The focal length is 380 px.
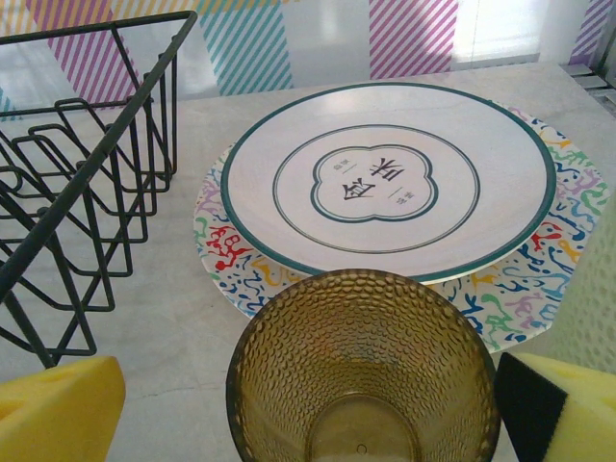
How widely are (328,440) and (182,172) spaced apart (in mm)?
250

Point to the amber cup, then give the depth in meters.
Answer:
(361, 365), 0.148 meters

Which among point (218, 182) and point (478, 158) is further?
point (218, 182)

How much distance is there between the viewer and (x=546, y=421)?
0.075 meters

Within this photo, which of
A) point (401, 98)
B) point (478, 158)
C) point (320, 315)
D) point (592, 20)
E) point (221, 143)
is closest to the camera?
point (320, 315)

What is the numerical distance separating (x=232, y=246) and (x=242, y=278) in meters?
0.028

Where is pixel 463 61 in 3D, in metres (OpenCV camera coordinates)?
(0.174, -0.187, 0.409)

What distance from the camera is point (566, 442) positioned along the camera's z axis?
0.228 ft

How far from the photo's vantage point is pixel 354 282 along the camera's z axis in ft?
0.432

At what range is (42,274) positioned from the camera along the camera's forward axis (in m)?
0.259

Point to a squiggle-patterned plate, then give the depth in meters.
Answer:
(539, 279), 0.183 meters

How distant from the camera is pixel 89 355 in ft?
0.678

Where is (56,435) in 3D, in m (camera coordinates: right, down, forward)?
(-0.046, 0.038, 0.070)

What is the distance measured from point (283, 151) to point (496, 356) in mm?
196

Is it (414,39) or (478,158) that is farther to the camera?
(414,39)

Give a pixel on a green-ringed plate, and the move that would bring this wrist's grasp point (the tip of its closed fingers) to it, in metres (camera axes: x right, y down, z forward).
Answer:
(385, 183), offset (0.052, -0.067, 0.156)

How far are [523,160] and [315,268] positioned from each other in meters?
0.146

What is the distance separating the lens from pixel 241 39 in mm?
400

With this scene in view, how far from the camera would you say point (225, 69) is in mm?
423

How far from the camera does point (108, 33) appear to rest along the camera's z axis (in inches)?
15.74
